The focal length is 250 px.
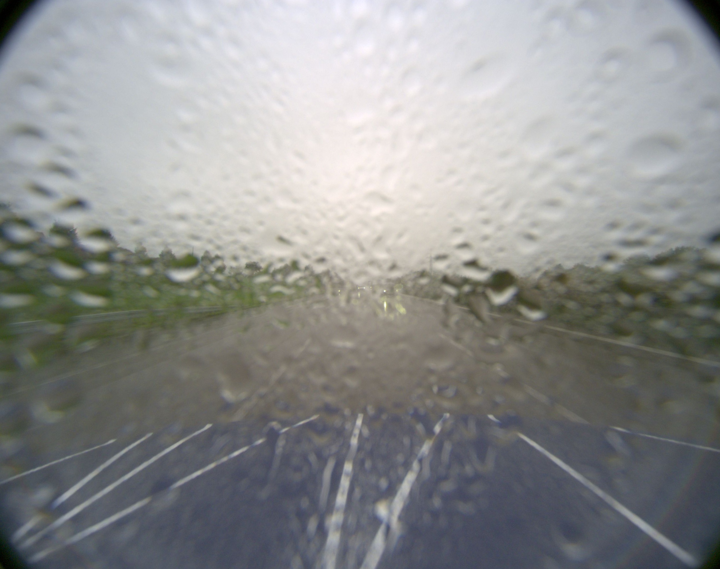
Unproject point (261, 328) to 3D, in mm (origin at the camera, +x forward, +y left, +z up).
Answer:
(10203, 4021, -1648)

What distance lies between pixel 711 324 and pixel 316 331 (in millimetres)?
9825

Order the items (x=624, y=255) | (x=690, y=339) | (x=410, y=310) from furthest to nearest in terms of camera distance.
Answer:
1. (x=410, y=310)
2. (x=624, y=255)
3. (x=690, y=339)

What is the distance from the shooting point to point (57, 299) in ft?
59.2

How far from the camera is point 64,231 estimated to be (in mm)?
30490

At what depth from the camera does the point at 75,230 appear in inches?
1237

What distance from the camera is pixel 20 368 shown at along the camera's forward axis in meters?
5.72

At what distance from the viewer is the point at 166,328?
1092cm

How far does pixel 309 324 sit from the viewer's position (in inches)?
427

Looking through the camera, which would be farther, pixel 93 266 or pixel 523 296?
pixel 93 266

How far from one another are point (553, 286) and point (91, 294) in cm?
3491

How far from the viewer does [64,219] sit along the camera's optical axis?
1212 inches

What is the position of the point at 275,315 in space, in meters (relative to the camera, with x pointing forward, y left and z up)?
(14.41, 4.91, -1.62)

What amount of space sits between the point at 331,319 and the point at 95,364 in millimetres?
6720

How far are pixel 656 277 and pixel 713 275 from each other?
2605mm

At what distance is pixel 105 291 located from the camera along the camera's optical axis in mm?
26908

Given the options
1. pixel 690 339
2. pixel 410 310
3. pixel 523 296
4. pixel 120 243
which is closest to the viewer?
pixel 690 339

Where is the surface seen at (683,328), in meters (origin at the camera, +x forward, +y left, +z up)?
(5.64, -7.19, -0.92)

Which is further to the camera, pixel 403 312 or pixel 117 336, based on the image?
pixel 403 312

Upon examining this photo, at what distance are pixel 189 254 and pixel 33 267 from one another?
26.7m

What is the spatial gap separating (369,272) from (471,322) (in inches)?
342

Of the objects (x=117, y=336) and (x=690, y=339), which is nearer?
(x=690, y=339)

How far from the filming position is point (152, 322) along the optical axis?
11.3m
